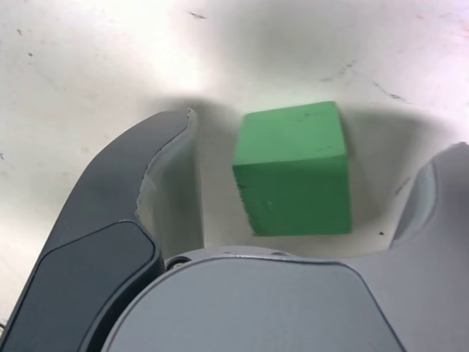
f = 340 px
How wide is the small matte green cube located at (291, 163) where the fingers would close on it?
3.9 cm
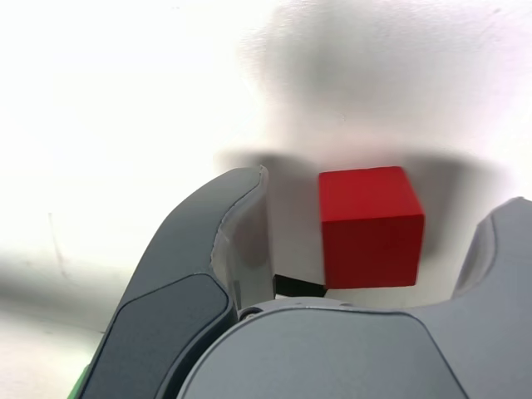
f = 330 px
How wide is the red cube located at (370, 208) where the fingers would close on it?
3.7 cm
